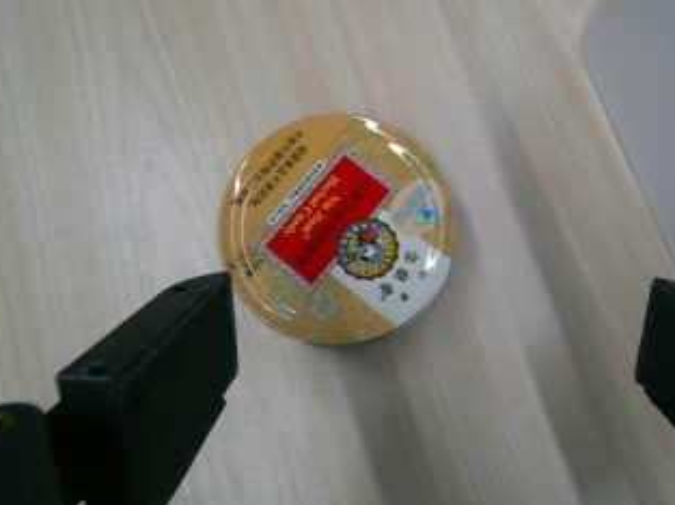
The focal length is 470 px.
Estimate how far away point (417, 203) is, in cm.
14.0
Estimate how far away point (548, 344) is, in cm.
15.6
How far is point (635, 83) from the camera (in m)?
0.174
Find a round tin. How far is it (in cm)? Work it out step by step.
Position in the image: (337, 229)
Endpoints: (218, 230), (453, 230)
Size in the image = 453 - 218 = 235 px
Physical size: about 6.9 cm
Distance = focal length * physical size / size in the image = 470 * 6.9 / 235 = 13.8 cm
